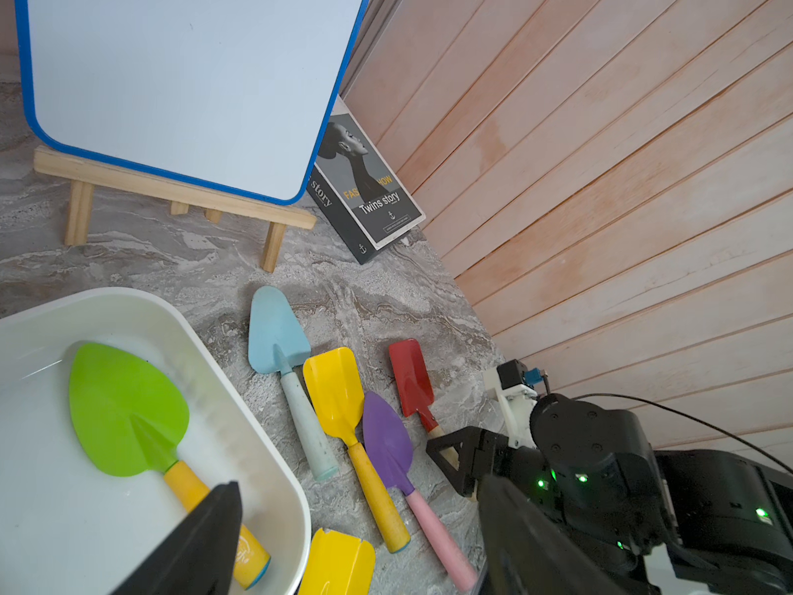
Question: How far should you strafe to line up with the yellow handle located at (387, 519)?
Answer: Right: 2.7 cm.

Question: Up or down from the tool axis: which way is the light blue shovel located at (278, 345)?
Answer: Down.

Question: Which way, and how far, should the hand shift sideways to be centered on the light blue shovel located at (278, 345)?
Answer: Left: 9.0 cm.

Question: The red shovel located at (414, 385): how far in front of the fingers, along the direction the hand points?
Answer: 29.3 cm.

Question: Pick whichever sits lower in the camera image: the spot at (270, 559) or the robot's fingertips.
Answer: The spot at (270, 559).

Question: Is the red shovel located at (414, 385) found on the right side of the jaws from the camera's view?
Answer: Yes.

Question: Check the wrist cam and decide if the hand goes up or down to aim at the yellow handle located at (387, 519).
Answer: Down.

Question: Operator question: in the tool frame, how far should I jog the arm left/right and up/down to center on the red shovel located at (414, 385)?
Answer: Right: 7.2 cm, down: 20.7 cm.

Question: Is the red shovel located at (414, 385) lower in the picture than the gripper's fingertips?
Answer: No.

